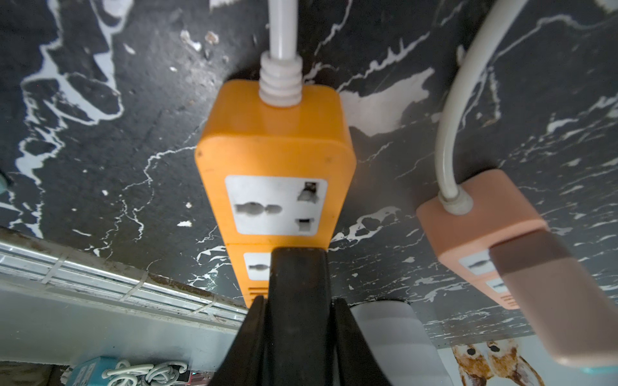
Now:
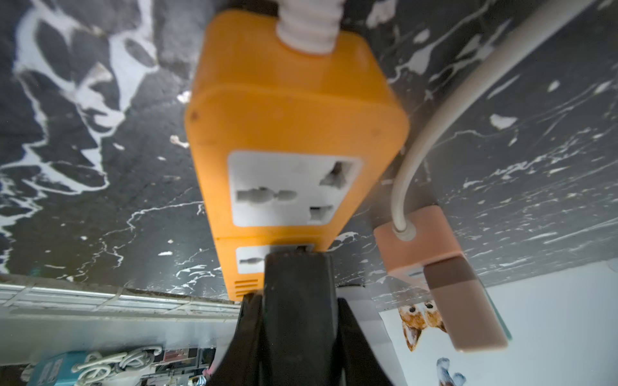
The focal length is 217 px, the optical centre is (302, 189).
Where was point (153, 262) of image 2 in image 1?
[173, 237]
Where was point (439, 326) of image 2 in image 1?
[511, 376]
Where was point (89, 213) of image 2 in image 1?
[107, 155]
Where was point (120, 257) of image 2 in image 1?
[140, 225]
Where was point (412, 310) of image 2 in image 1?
[472, 352]
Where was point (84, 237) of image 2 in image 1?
[105, 192]
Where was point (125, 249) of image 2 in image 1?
[144, 213]
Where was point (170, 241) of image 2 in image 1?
[188, 205]
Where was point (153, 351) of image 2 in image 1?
[178, 368]
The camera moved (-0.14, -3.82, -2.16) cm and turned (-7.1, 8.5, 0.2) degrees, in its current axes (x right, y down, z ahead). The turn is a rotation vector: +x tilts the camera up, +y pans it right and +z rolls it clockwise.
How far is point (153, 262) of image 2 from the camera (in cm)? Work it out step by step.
Same point in image 1: (173, 237)
Lens distortion: small
With the camera's turn undone = (173, 237) rotated by (7.1, -8.5, -0.2) degrees = (128, 214)
Parallax in y = 214 - 262 = -48 px
Pixels from centre = 214 - 189 = 25 px
Depth = (focal length * move down - pixels from centre * move ahead) / parallax = (217 * (-3.82) - 25 * (-2.16)) / (-48) = (-828.94 - (-54)) / (-48) = -774.94 / (-48) = 16.1 cm
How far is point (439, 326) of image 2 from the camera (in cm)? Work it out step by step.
Same point in image 1: (511, 376)
Lens distortion: small, but non-square pixels can throw off triangulation
Depth ~ 60.1 cm
